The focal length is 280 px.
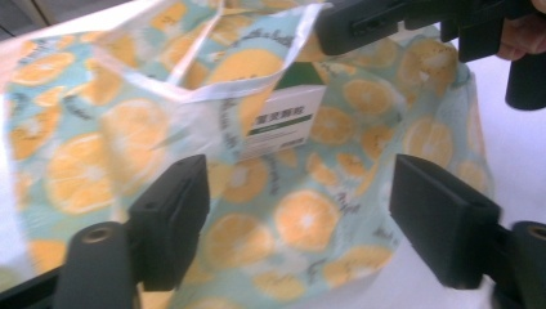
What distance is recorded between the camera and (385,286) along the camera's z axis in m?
0.201

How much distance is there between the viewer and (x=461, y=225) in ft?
0.221

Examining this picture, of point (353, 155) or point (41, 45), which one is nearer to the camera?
point (353, 155)

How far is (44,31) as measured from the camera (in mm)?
320

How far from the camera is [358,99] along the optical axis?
0.945ft

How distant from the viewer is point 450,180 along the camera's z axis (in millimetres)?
78

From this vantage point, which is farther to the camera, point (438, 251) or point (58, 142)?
point (58, 142)

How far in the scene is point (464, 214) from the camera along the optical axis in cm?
6.6

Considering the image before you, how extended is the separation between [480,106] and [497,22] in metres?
0.183

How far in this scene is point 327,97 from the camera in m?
0.285

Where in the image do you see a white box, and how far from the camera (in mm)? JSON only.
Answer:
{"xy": [280, 122], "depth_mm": 209}

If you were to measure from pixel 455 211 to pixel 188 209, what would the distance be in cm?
6.8

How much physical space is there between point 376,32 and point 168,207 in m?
0.153

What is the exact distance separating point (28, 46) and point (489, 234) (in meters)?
0.414

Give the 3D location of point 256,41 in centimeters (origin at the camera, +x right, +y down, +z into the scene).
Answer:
(-0.9, -5.9, 14.7)

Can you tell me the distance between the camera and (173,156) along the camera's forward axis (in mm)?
133

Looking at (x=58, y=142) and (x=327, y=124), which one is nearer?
(x=58, y=142)

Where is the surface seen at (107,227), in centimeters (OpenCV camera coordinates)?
(-3.7, 1.6, 6.3)
